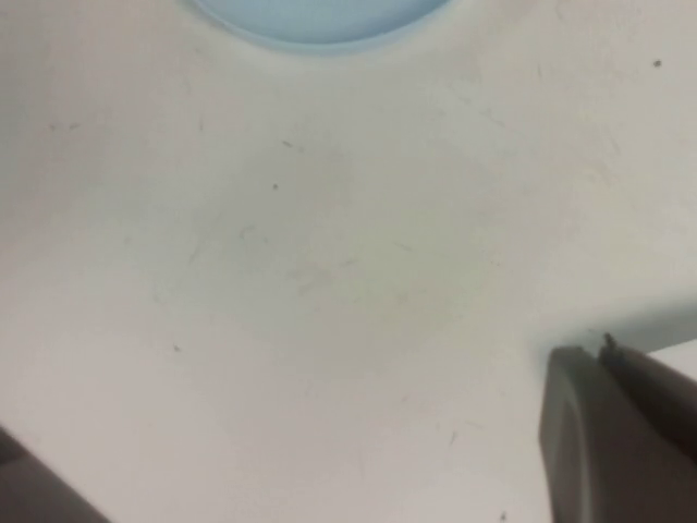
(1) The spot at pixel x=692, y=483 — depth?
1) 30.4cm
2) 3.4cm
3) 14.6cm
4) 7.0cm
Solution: 4)
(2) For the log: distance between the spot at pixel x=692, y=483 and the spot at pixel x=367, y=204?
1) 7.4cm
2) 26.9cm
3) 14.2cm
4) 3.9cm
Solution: 2)
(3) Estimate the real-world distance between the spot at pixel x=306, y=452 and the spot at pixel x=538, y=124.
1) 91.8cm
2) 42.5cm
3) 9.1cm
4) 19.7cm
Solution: 4)
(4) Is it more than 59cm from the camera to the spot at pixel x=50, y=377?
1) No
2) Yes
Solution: 1)
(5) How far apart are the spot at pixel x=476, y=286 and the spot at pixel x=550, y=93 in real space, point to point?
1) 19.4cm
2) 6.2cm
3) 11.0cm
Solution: 3)
